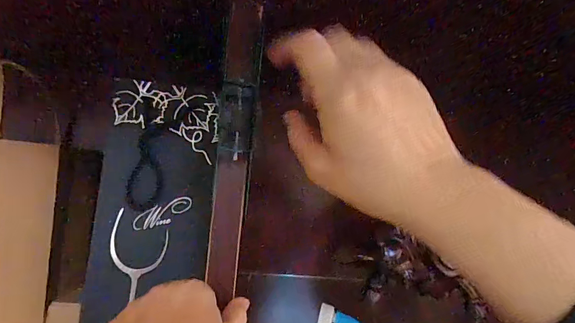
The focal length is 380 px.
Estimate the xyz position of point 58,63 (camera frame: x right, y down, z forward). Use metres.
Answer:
(-0.275, -0.118, 0.451)

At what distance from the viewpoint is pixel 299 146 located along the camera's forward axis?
0.771 feet

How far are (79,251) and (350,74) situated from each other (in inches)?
16.90

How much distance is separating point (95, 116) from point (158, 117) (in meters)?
0.146

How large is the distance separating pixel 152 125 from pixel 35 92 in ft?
0.598

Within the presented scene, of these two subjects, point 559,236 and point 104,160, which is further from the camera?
point 104,160

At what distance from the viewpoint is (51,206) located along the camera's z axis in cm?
45.7

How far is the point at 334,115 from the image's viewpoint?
205mm

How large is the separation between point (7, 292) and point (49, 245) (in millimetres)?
70

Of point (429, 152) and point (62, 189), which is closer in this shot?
point (429, 152)

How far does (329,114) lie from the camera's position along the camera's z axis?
207 millimetres

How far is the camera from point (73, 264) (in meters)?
0.466

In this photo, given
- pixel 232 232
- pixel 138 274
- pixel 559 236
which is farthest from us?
pixel 138 274

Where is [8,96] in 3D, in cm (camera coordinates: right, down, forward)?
(-32.4, -7.5, 43.6)

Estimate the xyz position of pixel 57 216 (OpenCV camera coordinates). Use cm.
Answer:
(-28.2, 6.8, 46.0)

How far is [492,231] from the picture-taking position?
190 mm

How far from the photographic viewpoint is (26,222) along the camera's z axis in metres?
0.451

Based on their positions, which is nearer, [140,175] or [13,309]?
[140,175]

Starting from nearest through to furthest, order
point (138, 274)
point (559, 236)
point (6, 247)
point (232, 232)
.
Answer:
point (559, 236)
point (232, 232)
point (138, 274)
point (6, 247)

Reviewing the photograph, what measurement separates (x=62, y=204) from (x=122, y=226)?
156 mm

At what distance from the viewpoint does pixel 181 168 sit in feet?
1.258

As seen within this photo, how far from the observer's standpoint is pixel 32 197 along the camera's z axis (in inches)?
17.74

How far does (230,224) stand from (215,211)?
1.6 centimetres
